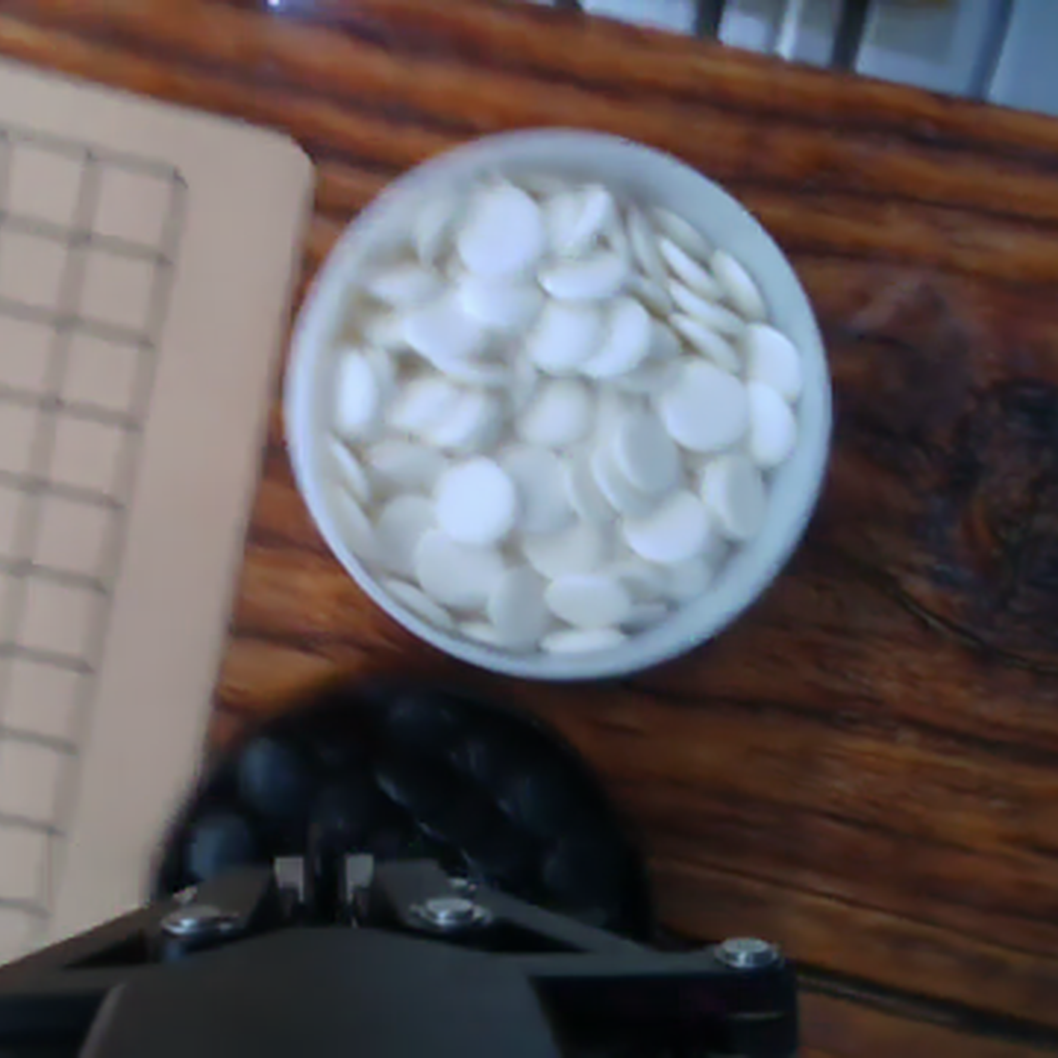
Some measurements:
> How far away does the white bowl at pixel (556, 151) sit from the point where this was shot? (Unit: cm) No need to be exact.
32
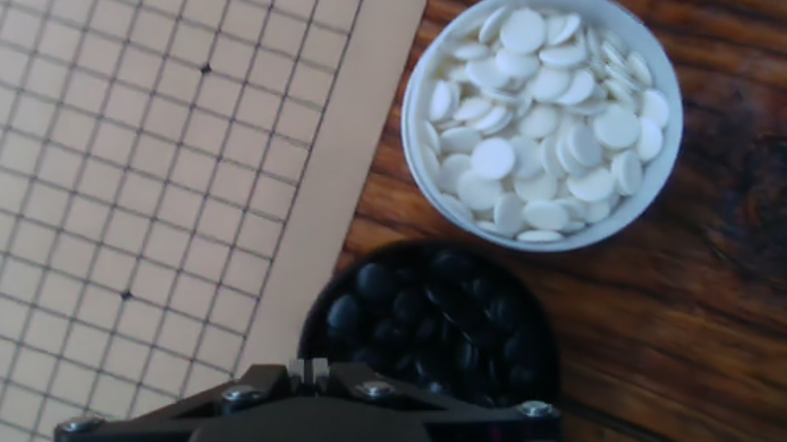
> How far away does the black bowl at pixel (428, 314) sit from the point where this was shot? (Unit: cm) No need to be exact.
35
